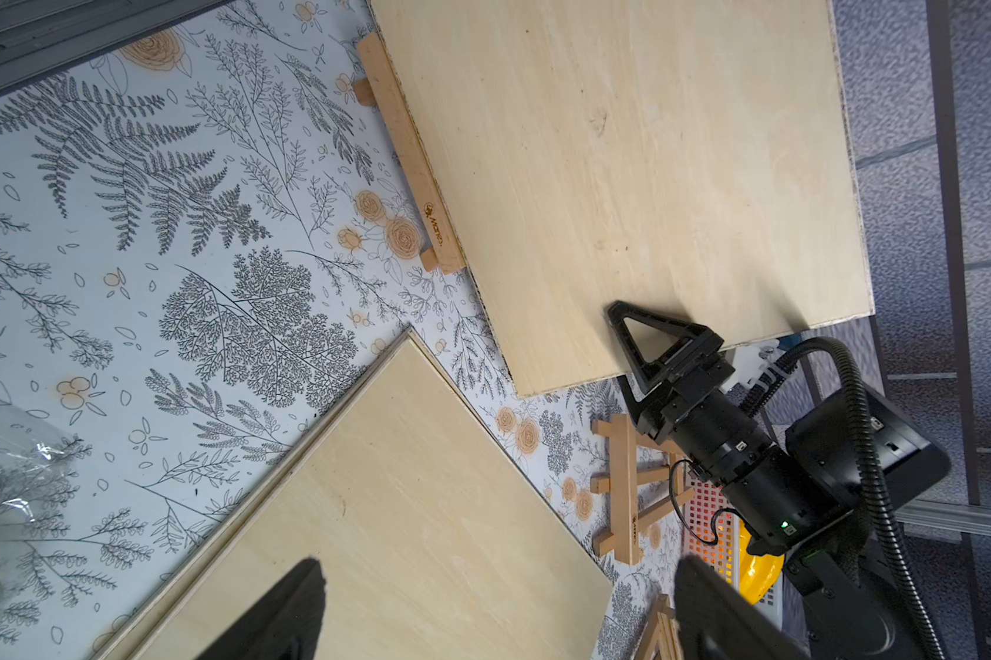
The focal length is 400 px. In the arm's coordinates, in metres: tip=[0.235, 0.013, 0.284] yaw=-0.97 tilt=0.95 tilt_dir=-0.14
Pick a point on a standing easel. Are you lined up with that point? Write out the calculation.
Standing easel: at (413, 159)
Where the gripper would land if lowered vertically: (242, 474)
Gap right in the image ≈ 0.098 m
Gap up in the image ≈ 0.252 m
Image right, in the arm's axes = (cos(yaw), sin(yaw)) = (cos(-0.97), sin(-0.97)) = (0.565, -0.825)
Image up, in the arm's axes = (-sin(yaw), cos(yaw)) = (0.825, 0.565)
Move = gap right × image right + gap up × image up = 0.098 × (0.565, -0.825) + 0.252 × (0.825, 0.565) = (0.263, 0.062) m
Goal = tip + move = (0.235, 0.013) + (0.263, 0.062) = (0.498, 0.075) m
Length of the move = √(0.263² + 0.062²) = 0.270 m
Lined up (within 0.02 m)? 0.270 ≥ 0.02, so no
